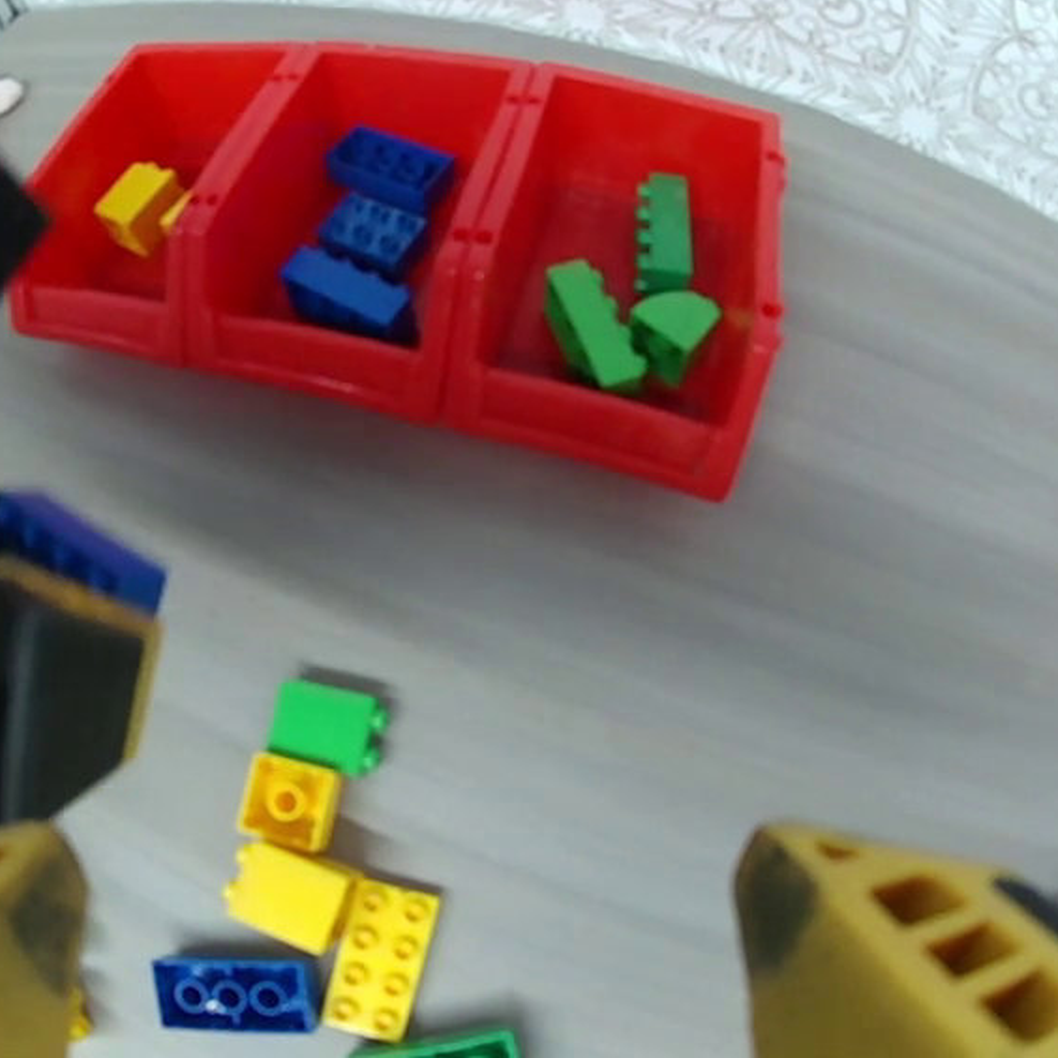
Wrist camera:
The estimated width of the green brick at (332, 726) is 41 mm.
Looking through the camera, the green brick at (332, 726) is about 289 mm away.
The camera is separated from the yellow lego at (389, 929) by 261 mm.
